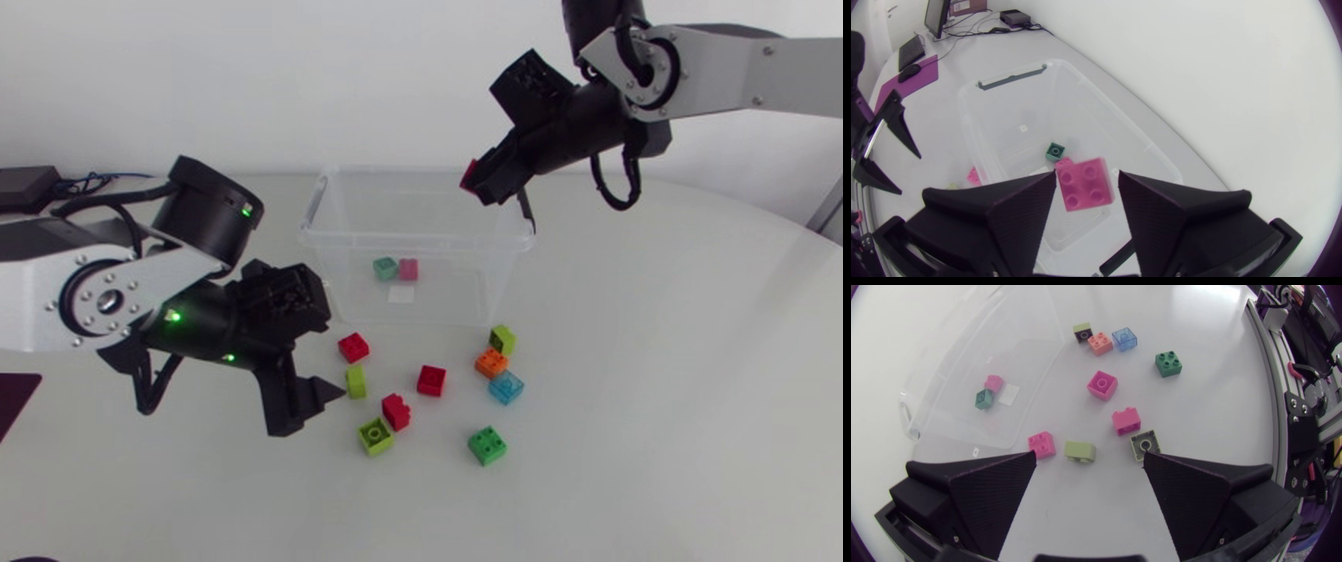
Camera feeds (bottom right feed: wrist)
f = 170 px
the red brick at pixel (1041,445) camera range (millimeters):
225
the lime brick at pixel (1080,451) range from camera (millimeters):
200
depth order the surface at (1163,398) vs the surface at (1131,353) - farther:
surface at (1131,353)
